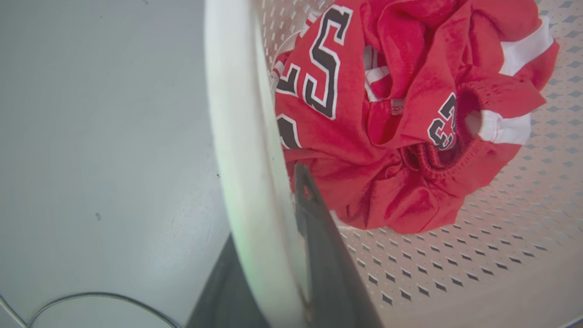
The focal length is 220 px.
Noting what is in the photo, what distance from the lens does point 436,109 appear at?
0.173 meters
